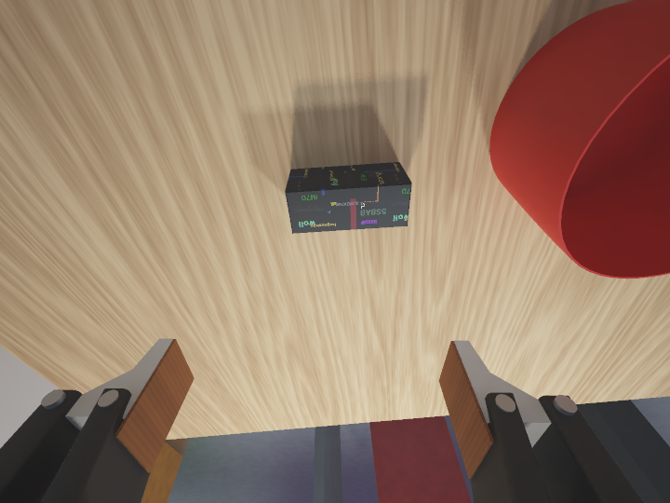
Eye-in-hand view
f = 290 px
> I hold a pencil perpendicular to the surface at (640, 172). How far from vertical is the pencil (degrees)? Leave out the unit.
85
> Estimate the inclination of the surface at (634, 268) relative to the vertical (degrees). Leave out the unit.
2
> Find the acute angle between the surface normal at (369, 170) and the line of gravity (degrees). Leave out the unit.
90
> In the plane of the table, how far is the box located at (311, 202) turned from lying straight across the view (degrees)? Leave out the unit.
3
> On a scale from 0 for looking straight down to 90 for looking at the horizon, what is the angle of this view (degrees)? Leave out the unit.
37
